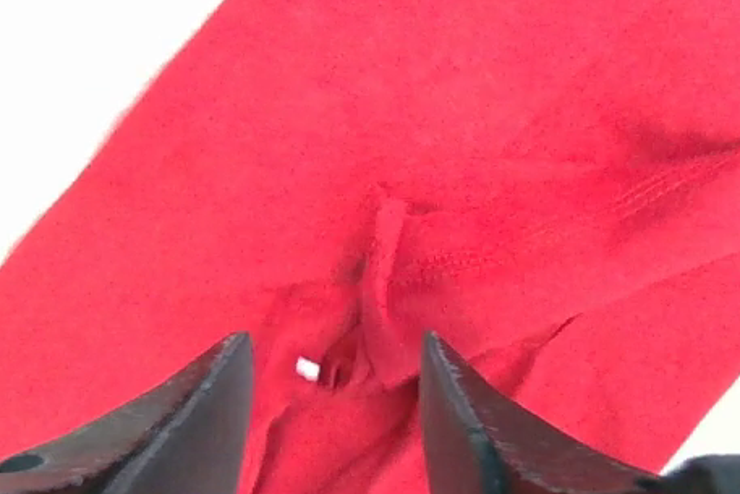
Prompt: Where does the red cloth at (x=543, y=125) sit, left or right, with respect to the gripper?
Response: Right

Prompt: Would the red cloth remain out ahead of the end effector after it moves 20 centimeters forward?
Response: No

